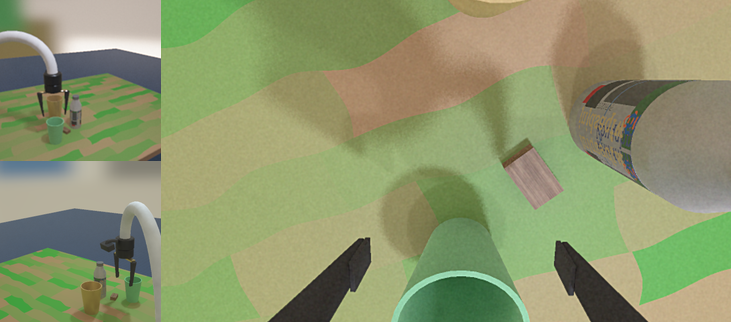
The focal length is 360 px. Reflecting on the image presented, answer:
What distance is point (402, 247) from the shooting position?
267 millimetres

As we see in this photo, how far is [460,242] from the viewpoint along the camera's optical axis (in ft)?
0.68

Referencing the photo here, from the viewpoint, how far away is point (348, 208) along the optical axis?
0.26 m

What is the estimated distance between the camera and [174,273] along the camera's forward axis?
0.915 ft

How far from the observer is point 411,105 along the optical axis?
0.24 metres

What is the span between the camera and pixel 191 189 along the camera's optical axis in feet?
0.86

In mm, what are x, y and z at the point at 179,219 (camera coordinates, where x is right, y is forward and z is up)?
(-195, 269, -43)

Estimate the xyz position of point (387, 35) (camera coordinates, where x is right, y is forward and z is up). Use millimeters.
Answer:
(-37, 234, 81)

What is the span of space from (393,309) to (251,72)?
199mm

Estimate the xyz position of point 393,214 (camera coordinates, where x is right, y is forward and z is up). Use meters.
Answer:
(-0.038, 0.262, -0.039)

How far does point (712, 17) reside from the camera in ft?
0.73

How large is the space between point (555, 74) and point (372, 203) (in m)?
0.16

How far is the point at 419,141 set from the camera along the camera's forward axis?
24.9 cm

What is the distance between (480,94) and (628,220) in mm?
144

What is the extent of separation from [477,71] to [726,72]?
0.548ft

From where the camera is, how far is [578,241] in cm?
26.1
